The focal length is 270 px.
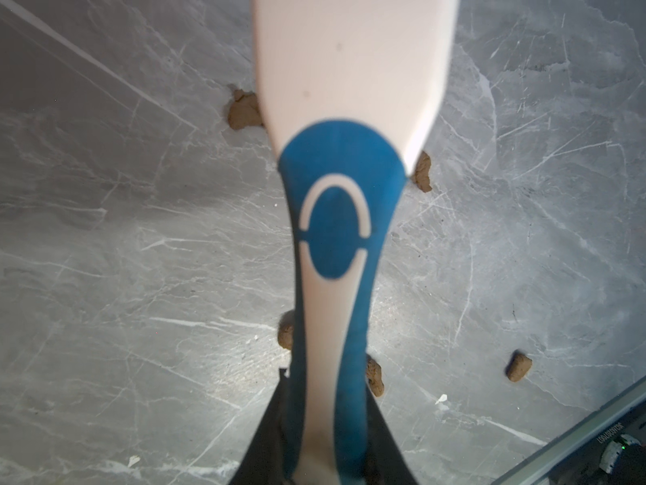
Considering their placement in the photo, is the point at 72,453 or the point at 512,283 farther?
the point at 512,283

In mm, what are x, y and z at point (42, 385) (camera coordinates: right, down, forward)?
(-165, 79, 161)

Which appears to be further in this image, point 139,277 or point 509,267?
point 509,267

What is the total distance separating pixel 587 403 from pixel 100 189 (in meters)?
0.53

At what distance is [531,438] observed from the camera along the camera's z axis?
0.30m

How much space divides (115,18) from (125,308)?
0.508 feet

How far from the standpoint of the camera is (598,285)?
1.005 feet

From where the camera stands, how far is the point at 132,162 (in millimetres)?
159

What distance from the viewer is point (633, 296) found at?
330 mm

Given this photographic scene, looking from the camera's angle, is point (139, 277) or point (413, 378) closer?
point (139, 277)

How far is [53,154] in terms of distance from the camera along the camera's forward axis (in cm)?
14.8

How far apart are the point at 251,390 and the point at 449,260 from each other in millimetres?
188

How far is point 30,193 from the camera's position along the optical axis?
147mm

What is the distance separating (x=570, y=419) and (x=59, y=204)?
520mm

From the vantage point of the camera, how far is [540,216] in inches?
10.40

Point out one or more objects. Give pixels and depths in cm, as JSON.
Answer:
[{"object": "brush", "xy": [348, 105], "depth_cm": 4.5}]

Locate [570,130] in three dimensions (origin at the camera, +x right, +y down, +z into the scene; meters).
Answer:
(0.241, -0.102, 0.262)

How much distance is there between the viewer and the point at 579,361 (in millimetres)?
314
